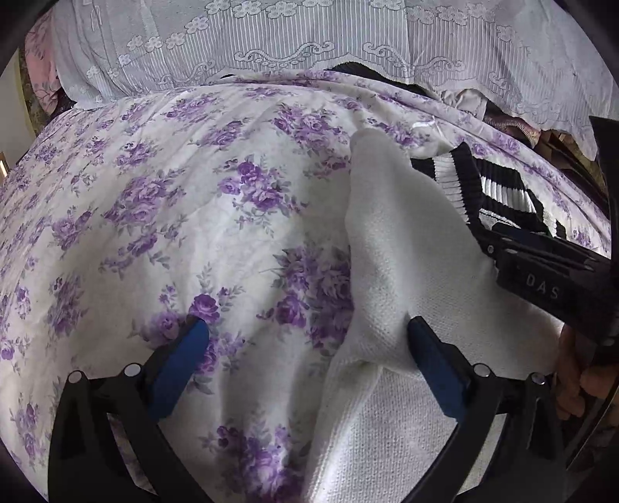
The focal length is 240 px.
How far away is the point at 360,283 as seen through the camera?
10.8cm

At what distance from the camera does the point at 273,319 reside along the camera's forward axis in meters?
0.112

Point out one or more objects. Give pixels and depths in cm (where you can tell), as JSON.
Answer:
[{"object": "small white knit sweater", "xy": [406, 240]}, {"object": "purple-flowered bedspread", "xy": [174, 201], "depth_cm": 13.8}]

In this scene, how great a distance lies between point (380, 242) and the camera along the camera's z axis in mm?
114

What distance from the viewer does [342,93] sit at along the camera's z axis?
26.3 centimetres

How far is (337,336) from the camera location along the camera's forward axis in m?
0.111

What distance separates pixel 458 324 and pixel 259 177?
0.158m

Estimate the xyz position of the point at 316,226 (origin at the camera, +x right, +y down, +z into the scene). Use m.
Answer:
(0.006, -0.018, 0.152)

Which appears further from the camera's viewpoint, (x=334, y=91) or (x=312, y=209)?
(x=334, y=91)

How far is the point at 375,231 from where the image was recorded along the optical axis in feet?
0.383

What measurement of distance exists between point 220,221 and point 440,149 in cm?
21.4

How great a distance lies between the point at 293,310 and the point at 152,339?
0.071 m

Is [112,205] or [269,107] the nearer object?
[112,205]

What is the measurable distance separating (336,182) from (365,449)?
6.80 inches

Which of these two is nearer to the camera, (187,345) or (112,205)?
(187,345)

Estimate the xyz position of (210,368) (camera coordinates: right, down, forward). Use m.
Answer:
(-0.043, 0.051, 0.092)

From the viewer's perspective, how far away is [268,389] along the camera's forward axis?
0.290 feet

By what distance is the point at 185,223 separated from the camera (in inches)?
5.03
